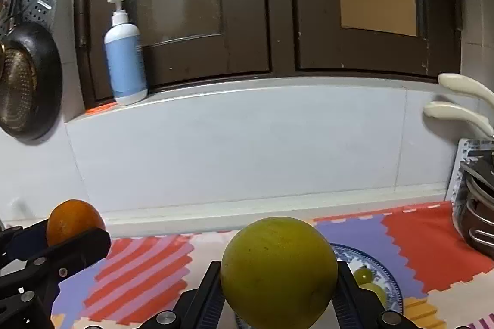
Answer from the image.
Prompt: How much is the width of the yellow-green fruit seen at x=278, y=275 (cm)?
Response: 4.6 centimetres

